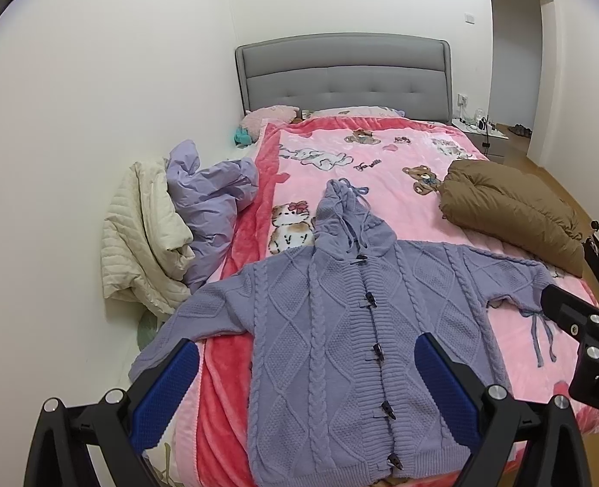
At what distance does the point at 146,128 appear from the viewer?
0.66 metres

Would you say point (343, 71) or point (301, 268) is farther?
point (343, 71)

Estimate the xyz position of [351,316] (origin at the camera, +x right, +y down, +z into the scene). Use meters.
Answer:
(0.103, 0.144, 0.509)

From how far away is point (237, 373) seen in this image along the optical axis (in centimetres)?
45.9

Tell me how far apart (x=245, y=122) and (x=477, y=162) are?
1.32 metres

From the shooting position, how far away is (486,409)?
0.05 metres

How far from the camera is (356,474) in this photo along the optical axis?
0.29 m

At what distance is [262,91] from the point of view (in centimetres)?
161.7

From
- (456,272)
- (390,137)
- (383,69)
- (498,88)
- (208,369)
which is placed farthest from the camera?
(498,88)

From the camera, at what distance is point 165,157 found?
2.396 feet

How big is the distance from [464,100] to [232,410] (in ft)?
7.85

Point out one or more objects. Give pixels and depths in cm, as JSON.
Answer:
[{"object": "pale bedside cabinet", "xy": [484, 138], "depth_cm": 145.4}, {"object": "cream quilted garment", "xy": [144, 241], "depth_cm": 54.2}, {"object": "grey padded headboard", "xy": [346, 77], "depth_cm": 151.4}, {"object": "pink cartoon-print fleece blanket", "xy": [381, 172], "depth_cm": 97.2}, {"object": "brown puffy padded jacket", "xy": [514, 215], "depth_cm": 53.8}, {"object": "crumpled pale purple garment", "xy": [213, 202], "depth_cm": 67.2}]

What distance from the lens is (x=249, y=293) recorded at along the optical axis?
0.57m

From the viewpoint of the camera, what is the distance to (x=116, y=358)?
20.15 inches

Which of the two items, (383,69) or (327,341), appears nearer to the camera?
(327,341)

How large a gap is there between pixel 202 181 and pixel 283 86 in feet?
4.29

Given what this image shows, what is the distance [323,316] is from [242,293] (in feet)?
0.62

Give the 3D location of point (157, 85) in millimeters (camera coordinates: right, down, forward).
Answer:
(-473, -540, 678)
